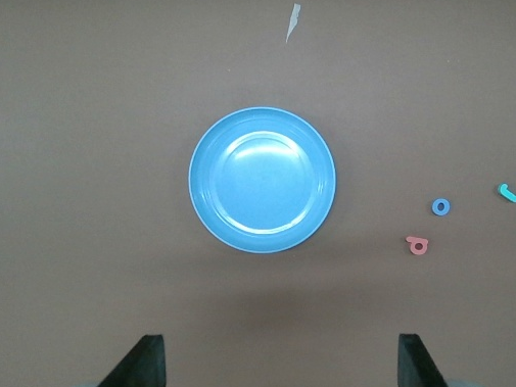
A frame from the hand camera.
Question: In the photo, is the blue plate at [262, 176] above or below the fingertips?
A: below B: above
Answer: B

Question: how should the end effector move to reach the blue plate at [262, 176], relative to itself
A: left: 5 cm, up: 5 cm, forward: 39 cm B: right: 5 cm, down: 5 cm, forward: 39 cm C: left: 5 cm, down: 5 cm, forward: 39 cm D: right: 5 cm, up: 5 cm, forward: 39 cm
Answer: A

